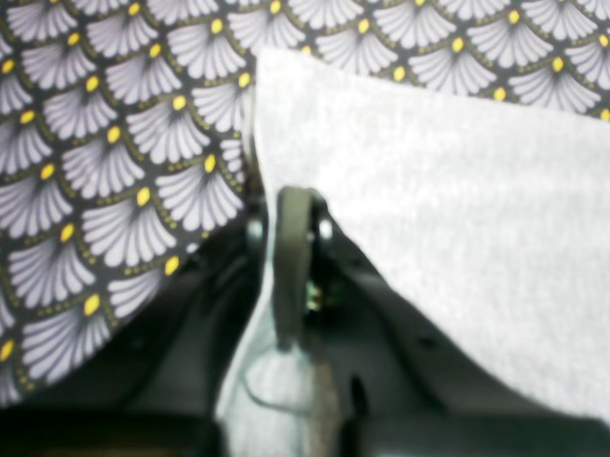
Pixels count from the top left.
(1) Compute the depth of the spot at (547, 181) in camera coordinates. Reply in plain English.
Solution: It's about 12.0 cm away.
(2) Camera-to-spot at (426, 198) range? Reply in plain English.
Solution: The camera is 11.7 cm from the spot at (426, 198).
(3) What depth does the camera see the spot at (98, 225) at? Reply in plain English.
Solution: Roughly 11.6 cm from the viewpoint.
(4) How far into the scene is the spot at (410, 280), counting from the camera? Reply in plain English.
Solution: It's roughly 11.1 cm from the lens.
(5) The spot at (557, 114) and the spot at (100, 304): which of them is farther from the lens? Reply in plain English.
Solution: It would be the spot at (557, 114).
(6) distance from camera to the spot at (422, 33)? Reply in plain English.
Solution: 14.5 cm or so.
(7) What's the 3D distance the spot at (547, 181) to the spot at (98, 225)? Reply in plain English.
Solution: About 15.3 cm.
